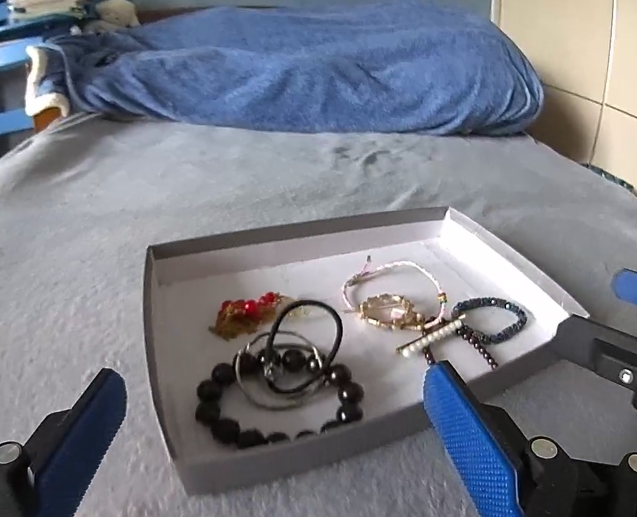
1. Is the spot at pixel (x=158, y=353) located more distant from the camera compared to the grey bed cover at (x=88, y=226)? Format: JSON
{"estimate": false}
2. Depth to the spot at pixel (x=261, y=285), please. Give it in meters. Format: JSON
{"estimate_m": 0.305}
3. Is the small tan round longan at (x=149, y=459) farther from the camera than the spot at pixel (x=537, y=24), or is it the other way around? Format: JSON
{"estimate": null}
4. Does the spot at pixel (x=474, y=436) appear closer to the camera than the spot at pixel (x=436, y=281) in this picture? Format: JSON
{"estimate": true}
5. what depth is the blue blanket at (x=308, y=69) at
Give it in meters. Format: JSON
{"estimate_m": 0.866}
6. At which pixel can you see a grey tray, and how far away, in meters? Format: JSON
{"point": [308, 462], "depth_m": 0.166}
